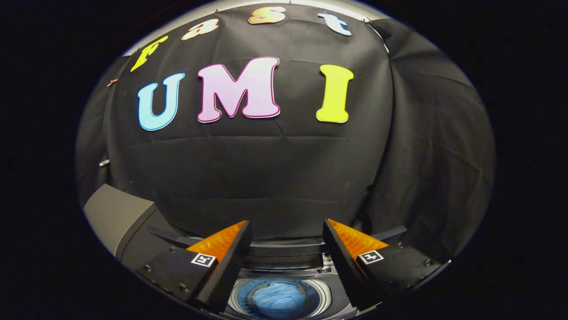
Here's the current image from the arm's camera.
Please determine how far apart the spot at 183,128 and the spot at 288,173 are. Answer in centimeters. 54.9
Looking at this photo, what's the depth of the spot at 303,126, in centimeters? 58.8
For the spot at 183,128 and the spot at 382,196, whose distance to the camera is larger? spot at 382,196
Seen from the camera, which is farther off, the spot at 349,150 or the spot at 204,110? spot at 349,150
